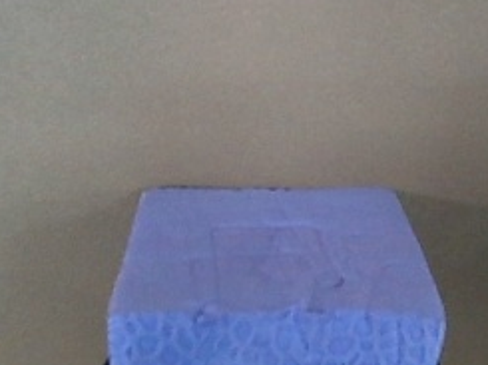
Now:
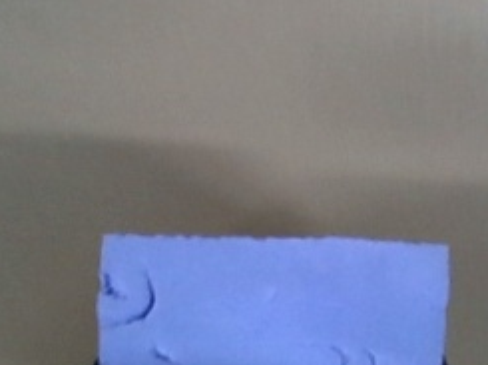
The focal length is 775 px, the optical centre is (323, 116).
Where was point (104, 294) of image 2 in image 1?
moved
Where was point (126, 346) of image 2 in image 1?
moved
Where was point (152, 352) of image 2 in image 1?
moved
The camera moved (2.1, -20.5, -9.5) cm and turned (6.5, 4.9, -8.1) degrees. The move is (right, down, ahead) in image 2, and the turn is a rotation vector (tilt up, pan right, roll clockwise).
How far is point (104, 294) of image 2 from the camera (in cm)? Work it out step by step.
In image 1: it moved, so can't triangulate
Depth by eye ≈ 12.7 cm
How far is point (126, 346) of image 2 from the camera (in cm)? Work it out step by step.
In image 1: it moved, so can't triangulate
Depth by eye ≈ 12.8 cm
